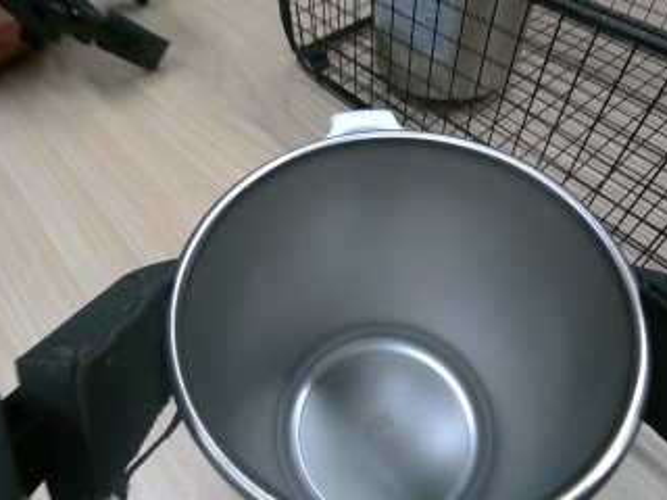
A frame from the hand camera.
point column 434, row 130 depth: 10in
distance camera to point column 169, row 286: 3in
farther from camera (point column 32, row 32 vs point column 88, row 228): point column 32, row 32
